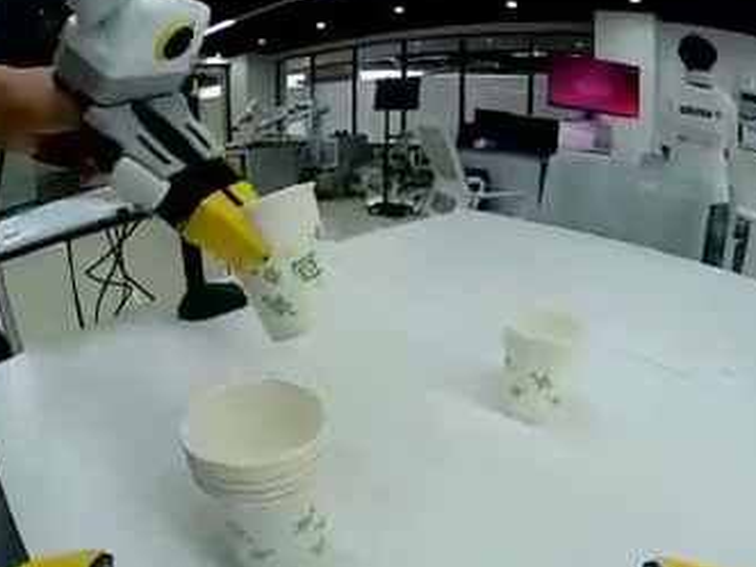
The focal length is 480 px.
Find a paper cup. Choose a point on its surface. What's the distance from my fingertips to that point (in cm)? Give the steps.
Where the fingertips would meet: at (413, 525), depth ≈ 12.8 cm
Paper cup: at (283, 288), depth ≈ 27.5 cm
Forward = object depth - fingertip depth = 27.5 - 12.8 = 14.7 cm
Right of the fingertips ≈ -6.4 cm
Down from the fingertips ≈ -8.0 cm
Distance = √(forward² + right² + down²) = √(14.7² + (-6.4)² + (-8.0)²) = 17.9 cm
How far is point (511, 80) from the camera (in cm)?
504.8
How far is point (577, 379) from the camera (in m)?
0.468
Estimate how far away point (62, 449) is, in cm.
34.8
